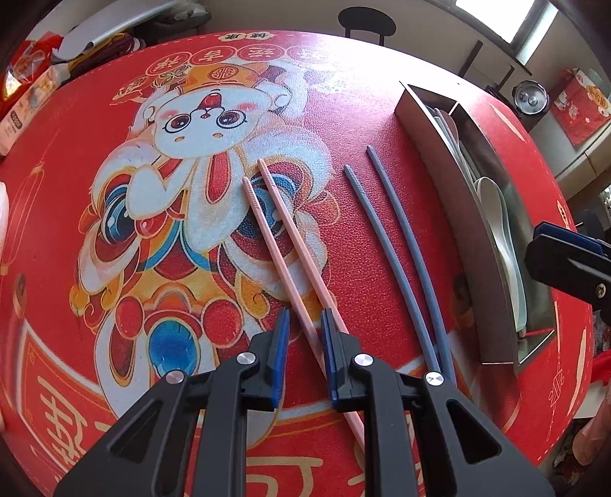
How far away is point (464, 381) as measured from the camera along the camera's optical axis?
5.05 inches

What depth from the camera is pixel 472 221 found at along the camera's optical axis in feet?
0.467

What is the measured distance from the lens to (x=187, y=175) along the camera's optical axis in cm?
15.6

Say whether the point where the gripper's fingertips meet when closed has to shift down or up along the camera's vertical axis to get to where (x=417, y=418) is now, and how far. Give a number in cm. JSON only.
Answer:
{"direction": "down", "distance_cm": 2.3}

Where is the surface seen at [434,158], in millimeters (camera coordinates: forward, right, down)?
(176, 117, -86)

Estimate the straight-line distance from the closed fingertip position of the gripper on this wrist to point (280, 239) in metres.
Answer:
0.050

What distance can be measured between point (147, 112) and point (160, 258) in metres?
0.181

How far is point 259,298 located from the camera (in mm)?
134

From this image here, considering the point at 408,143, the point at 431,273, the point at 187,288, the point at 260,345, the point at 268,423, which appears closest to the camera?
the point at 260,345

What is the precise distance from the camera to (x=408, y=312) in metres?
0.142

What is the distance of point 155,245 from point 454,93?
50.5cm

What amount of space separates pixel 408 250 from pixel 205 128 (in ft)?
0.646

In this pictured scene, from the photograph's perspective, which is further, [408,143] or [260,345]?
[408,143]

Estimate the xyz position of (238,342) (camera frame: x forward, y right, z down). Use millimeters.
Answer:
(123, -37, 50)

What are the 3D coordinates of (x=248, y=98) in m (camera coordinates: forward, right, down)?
(0.196, -0.056, -0.158)

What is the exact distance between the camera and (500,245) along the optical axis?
0.154 meters

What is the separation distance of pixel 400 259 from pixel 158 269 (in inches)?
6.39

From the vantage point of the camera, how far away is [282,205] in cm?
15.3

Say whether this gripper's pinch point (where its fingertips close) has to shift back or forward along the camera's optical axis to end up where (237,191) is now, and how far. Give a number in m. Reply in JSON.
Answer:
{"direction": "forward", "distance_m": 0.026}

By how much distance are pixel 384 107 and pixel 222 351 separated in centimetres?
28.1

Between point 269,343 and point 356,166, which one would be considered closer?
point 269,343

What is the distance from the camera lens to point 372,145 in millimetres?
191

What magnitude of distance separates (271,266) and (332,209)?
0.058 m

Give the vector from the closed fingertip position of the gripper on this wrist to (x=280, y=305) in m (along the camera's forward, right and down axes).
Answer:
(0.004, -0.013, -0.005)

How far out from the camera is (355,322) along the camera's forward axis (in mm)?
136

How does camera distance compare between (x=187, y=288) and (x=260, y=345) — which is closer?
(x=260, y=345)

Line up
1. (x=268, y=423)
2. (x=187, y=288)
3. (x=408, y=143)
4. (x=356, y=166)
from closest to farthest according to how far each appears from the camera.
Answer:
(x=268, y=423), (x=187, y=288), (x=356, y=166), (x=408, y=143)
